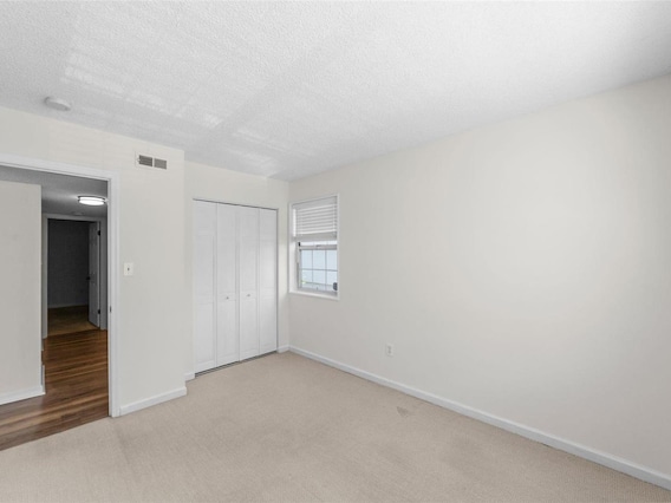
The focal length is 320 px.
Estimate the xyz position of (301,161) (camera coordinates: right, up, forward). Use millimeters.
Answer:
(-394, 1034, 3691)

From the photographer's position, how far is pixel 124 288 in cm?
284

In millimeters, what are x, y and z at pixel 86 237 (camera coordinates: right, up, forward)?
(-6904, 377, 8666)

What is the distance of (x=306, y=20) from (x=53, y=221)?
32.1 feet

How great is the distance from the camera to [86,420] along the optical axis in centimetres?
266

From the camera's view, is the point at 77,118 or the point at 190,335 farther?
the point at 190,335

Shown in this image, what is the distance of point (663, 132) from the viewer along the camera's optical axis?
2.08 m

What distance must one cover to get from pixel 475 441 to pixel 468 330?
0.86 m

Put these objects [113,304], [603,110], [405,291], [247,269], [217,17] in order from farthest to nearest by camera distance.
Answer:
[247,269] → [405,291] → [113,304] → [603,110] → [217,17]

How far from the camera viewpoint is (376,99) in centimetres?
229

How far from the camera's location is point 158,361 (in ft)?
10.00

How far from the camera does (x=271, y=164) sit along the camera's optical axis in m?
3.79

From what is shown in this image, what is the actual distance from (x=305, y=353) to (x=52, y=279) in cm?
777

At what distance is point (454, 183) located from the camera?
9.95ft

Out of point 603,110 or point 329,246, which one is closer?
point 603,110

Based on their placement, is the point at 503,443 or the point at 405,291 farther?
the point at 405,291

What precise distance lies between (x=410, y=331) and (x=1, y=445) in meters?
3.45

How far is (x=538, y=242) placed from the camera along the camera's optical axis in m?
2.56

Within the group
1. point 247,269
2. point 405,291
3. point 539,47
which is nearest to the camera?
point 539,47

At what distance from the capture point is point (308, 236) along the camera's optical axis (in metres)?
4.51

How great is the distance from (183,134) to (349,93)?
157cm

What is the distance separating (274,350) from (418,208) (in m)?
2.85

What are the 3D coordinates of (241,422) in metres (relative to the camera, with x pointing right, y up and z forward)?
(-0.80, -1.44, 2.70)
